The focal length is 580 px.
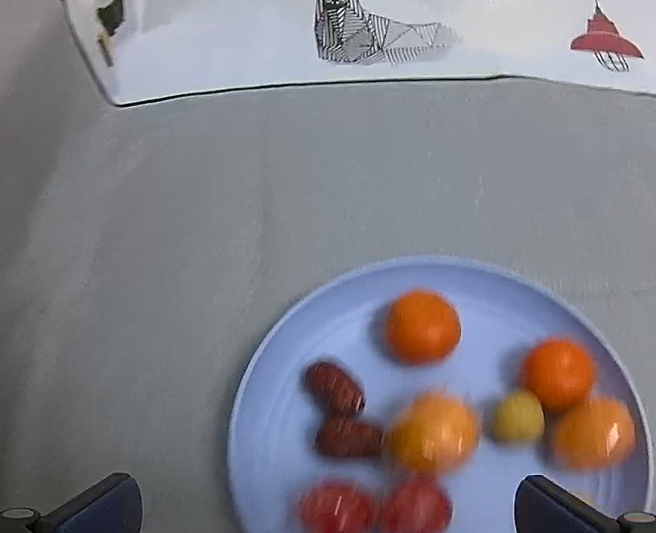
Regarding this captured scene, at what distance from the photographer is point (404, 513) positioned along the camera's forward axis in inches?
8.61

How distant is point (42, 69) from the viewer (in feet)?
1.060

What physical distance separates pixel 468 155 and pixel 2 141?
29.9cm

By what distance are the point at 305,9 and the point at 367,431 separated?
1.257ft

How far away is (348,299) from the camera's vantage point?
295 millimetres

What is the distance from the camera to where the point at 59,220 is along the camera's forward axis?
0.338m

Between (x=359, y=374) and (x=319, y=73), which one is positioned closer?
(x=359, y=374)

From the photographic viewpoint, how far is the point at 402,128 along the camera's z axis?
0.410m

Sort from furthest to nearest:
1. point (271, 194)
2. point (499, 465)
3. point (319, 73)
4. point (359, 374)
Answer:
1. point (319, 73)
2. point (271, 194)
3. point (359, 374)
4. point (499, 465)

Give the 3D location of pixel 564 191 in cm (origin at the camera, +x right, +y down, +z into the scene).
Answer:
(16.1, -5.5, 37.1)

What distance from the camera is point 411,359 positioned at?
0.276 meters

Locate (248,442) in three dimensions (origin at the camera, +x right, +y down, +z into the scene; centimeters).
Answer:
(-3.6, 7.8, 24.8)

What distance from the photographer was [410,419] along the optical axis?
23.9cm

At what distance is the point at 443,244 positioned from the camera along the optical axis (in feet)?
1.124

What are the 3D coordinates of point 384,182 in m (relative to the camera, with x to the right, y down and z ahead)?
(0.037, -0.056, 0.375)

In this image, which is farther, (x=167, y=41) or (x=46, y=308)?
(x=167, y=41)

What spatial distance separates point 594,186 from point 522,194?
5.9 centimetres

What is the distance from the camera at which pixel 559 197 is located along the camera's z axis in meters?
0.367

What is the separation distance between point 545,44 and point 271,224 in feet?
1.062

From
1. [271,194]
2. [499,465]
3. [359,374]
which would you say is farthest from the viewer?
[271,194]

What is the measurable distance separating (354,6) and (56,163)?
289mm

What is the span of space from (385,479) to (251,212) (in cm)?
18.7

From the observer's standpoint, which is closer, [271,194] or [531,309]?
[531,309]
